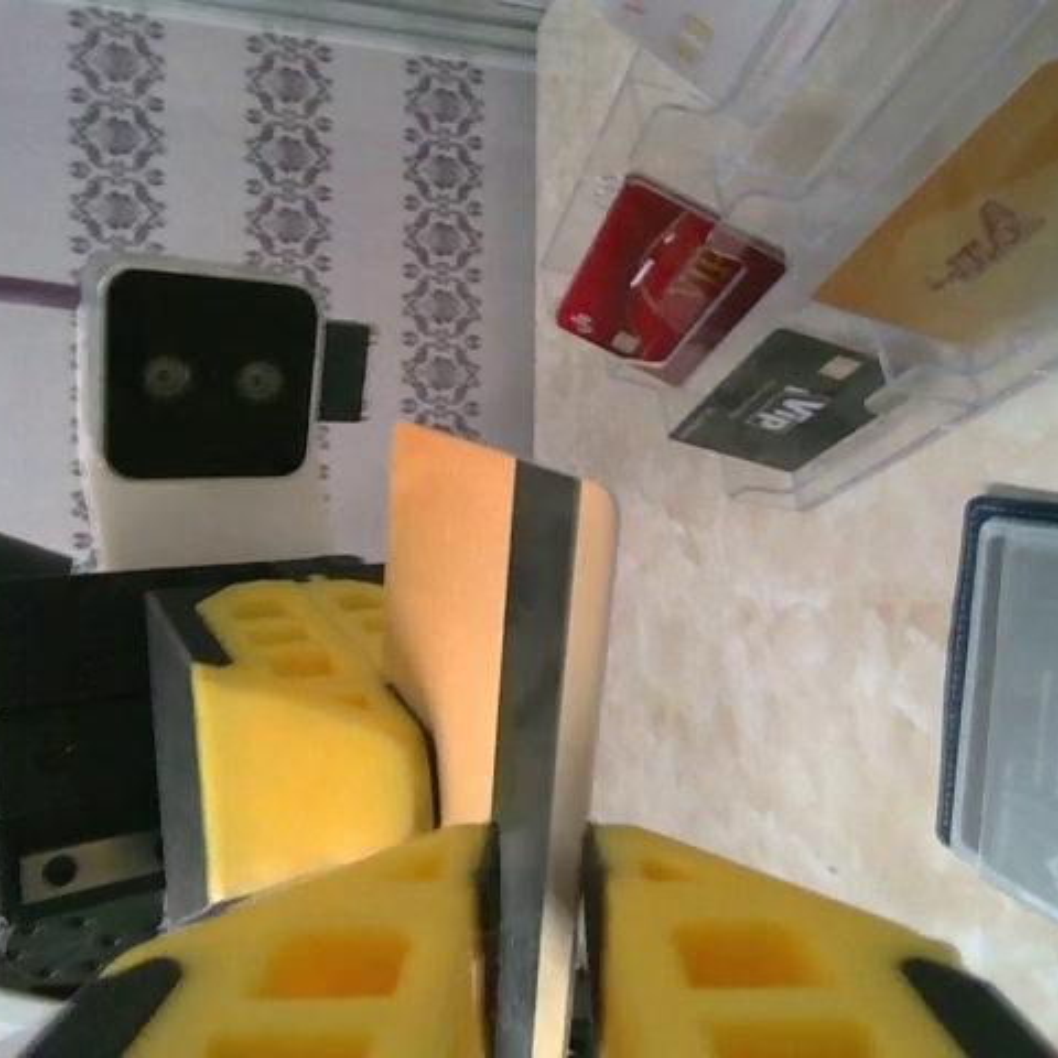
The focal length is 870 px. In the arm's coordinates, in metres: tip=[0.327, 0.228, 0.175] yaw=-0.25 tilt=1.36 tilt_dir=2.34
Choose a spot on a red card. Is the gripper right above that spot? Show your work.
Red card: at (668, 274)
Where the gripper would land: (544, 865)
Gap right in the picture ≈ -0.166 m (measured in the arm's xy plane; from this camera angle, the point appears right of the landing spot)
Gap up in the picture ≈ 0.139 m
Picture right, in the arm's axes = (cos(yaw), sin(yaw)) = (cos(-0.25), sin(-0.25)) = (0.969, -0.247)
Picture up, in the arm's axes = (-sin(yaw), cos(yaw)) = (0.247, 0.969)
Move = gap right × picture right + gap up × picture up = -0.166 × (0.969, -0.247) + 0.139 × (0.247, 0.969) = (-0.127, 0.176) m
Goal = tip + move = (0.327, 0.228) + (-0.127, 0.176) = (0.200, 0.404) m
Distance to move = √((-0.127)² + 0.176²) = 0.217 m
Lined up (within 0.02 m)? 0.217 ≥ 0.02, so no
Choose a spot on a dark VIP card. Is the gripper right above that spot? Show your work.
Dark VIP card: at (779, 397)
Where the gripper would land: (544, 865)
Gap right in the picture ≈ -0.163 m (measured in the arm's xy plane; from this camera angle, the point appears right of the landing spot)
Gap up in the picture ≈ 0.099 m
Picture right, in the arm's axes = (cos(yaw), sin(yaw)) = (cos(-0.25), sin(-0.25)) = (0.969, -0.247)
Picture up, in the arm's axes = (-sin(yaw), cos(yaw)) = (0.247, 0.969)
Move = gap right × picture right + gap up × picture up = -0.163 × (0.969, -0.247) + 0.099 × (0.247, 0.969) = (-0.133, 0.136) m
Goal = tip + move = (0.327, 0.228) + (-0.133, 0.136) = (0.194, 0.364) m
Distance to move = √((-0.133)² + 0.136²) = 0.190 m
Lined up (within 0.02 m)? 0.190 ≥ 0.02, so no
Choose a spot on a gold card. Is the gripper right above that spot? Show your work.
Gold card: at (1012, 210)
Where the gripper would land: (544, 865)
Gap right in the picture ≈ -0.063 m (measured in the arm's xy plane; from this camera angle, the point appears right of the landing spot)
Gap up in the picture ≈ 0.118 m
Picture right, in the arm's axes = (cos(yaw), sin(yaw)) = (cos(-0.25), sin(-0.25)) = (0.969, -0.247)
Picture up, in the arm's axes = (-sin(yaw), cos(yaw)) = (0.247, 0.969)
Move = gap right × picture right + gap up × picture up = -0.063 × (0.969, -0.247) + 0.118 × (0.247, 0.969) = (-0.032, 0.130) m
Goal = tip + move = (0.327, 0.228) + (-0.032, 0.130) = (0.295, 0.358) m
Distance to move = √((-0.032)² + 0.130²) = 0.134 m
Lined up (within 0.02 m)? 0.134 ≥ 0.02, so no
